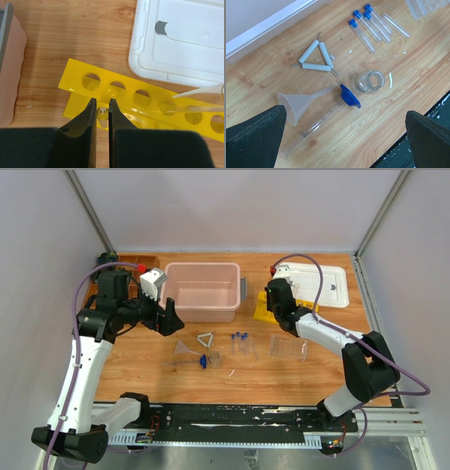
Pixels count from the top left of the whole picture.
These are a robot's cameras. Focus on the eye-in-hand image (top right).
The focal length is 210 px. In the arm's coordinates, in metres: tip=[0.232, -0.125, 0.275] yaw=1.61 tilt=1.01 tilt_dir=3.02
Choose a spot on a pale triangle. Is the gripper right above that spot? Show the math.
Pale triangle: pixel (315, 57)
Going straight down, the gripper lands at: (312, 110)
Offset right in the picture ≈ 0.003 m
Offset up in the picture ≈ 0.104 m
Picture right, in the arm's axes = (cos(yaw), sin(yaw)) = (cos(1.61), sin(1.61)) = (-0.039, 0.999)
Picture up, in the arm's axes = (-sin(yaw), cos(yaw)) = (-0.999, -0.039)
Move = offset right · picture right + offset up · picture up = 0.003 · (-0.039, 0.999) + 0.104 · (-0.999, -0.039) = (-0.104, -0.001) m
Target = tip + move = (0.232, -0.125) + (-0.104, -0.001) = (0.128, -0.126) m
Distance to move = √((-0.104)² + (-0.001)²) = 0.104 m
Lined up (within 0.02 m)? 0.104 ≥ 0.02, so no
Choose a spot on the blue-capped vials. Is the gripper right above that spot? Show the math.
Blue-capped vials: pixel (371, 22)
Going straight down, the gripper lands at: (312, 110)
Offset right in the picture ≈ 0.119 m
Offset up in the picture ≈ 0.188 m
Picture right, in the arm's axes = (cos(yaw), sin(yaw)) = (cos(1.61), sin(1.61)) = (-0.039, 0.999)
Picture up, in the arm's axes = (-sin(yaw), cos(yaw)) = (-0.999, -0.039)
Move = offset right · picture right + offset up · picture up = 0.119 · (-0.039, 0.999) + 0.188 · (-0.999, -0.039) = (-0.192, 0.112) m
Target = tip + move = (0.232, -0.125) + (-0.192, 0.112) = (0.040, -0.013) m
Distance to move = √((-0.192)² + 0.112²) = 0.222 m
Lined up (within 0.02 m)? 0.222 ≥ 0.02, so no
